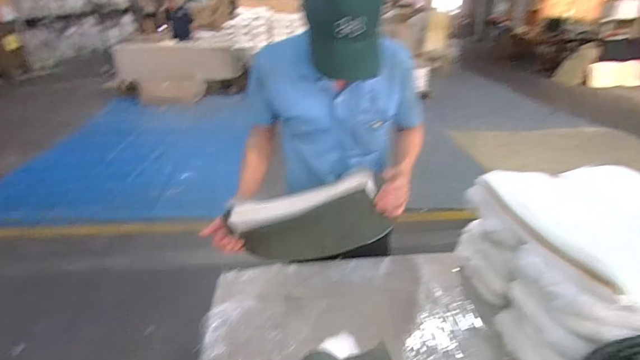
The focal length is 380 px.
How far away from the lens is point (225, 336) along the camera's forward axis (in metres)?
0.89

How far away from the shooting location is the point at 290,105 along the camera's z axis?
1.03 meters

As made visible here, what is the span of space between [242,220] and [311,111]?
1.118 feet

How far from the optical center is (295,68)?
0.95m

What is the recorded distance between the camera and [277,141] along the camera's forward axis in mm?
1099

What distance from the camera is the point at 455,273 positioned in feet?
3.67

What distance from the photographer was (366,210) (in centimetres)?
104.3

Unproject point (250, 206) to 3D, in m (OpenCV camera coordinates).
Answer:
(-0.179, 0.068, 0.980)

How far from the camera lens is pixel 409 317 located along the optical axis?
0.98 m

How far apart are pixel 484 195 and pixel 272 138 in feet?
1.95

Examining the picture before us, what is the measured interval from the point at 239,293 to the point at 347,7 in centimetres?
76.8

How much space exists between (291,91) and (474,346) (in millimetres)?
766

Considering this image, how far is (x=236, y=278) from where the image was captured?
1098mm

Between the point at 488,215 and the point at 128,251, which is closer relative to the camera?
the point at 488,215

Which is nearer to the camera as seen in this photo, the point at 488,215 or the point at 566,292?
the point at 566,292

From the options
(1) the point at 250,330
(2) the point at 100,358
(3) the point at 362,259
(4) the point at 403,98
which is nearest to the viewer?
(1) the point at 250,330

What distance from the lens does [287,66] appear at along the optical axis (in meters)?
0.96

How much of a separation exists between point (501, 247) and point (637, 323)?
0.985 feet

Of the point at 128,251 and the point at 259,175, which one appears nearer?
the point at 259,175

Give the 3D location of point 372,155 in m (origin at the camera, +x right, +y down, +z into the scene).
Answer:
(0.143, -0.067, 1.033)

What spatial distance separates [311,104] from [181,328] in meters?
1.60

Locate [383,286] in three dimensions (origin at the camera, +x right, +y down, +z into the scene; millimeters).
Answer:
(170, 288, 1022)

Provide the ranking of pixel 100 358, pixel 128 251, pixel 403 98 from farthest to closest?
1. pixel 128 251
2. pixel 100 358
3. pixel 403 98
